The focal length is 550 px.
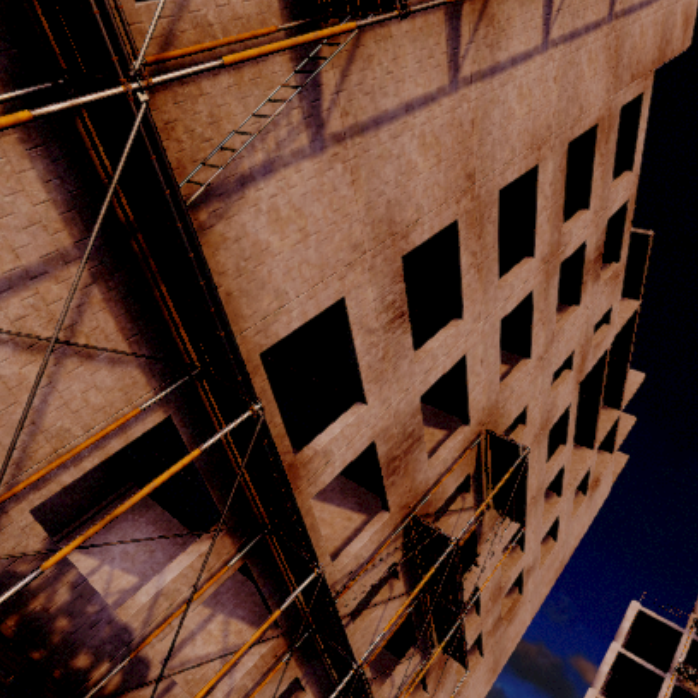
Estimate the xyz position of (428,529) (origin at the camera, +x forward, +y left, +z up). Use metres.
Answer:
(15.08, -2.30, -5.13)

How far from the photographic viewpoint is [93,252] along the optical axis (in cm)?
732

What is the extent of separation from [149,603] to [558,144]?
15296 mm

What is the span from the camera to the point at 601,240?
20649 mm

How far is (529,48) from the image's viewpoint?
13146 mm

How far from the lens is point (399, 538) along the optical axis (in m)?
15.6

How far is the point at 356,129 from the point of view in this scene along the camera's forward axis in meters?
9.91

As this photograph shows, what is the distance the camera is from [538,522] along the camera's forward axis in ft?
84.9

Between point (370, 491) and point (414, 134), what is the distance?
989 centimetres

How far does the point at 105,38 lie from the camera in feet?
16.9

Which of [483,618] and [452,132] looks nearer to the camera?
[452,132]

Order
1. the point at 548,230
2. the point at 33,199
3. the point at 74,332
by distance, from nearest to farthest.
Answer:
the point at 33,199
the point at 74,332
the point at 548,230

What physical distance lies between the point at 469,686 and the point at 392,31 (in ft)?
90.8

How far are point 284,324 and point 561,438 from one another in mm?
20002

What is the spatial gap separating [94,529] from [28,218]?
3612 mm

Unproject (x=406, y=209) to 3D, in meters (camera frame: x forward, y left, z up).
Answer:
(11.53, -1.26, 2.88)

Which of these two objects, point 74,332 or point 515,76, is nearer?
point 74,332

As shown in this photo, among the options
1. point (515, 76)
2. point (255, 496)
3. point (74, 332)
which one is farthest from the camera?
point (515, 76)

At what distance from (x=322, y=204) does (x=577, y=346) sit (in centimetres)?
1625

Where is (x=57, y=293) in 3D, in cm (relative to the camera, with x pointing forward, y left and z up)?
(715, 352, 66)

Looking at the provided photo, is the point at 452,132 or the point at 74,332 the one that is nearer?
the point at 74,332

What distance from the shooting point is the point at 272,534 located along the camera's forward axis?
10.8m

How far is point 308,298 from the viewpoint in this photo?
33.6 ft
